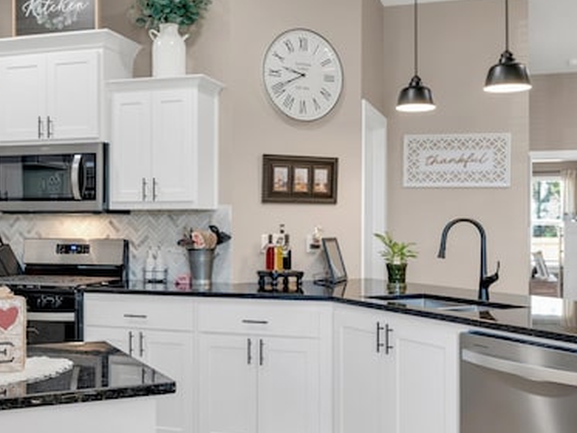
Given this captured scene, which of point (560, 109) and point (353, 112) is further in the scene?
point (560, 109)

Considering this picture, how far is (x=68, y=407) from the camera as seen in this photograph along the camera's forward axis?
1.78 meters

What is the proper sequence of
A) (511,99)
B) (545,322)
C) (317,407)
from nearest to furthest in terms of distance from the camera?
(545,322) → (317,407) → (511,99)

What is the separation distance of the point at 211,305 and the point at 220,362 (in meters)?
0.31

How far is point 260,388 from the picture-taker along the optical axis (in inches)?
152

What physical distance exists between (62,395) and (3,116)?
3221 mm

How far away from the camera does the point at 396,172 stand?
18.5 feet

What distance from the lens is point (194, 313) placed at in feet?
12.9

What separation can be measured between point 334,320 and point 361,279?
3.52 ft

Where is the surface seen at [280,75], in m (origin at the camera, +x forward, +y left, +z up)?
(4.68, 0.05, 0.91)

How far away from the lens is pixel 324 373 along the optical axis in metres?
3.76

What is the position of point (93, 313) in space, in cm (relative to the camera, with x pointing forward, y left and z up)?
(410, 111, -55)

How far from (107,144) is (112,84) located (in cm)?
36

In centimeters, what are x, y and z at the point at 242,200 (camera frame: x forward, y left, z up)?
(454, 29, 10)

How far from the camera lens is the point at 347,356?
11.9ft

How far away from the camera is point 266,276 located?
4207 mm

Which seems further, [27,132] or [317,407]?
[27,132]

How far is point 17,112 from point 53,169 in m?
0.44

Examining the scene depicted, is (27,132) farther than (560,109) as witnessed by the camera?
No

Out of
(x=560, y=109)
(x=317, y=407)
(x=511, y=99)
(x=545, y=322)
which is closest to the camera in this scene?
(x=545, y=322)

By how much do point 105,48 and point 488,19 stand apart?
2.90 m

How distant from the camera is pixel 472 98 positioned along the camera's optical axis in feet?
18.1

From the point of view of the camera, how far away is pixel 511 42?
559cm
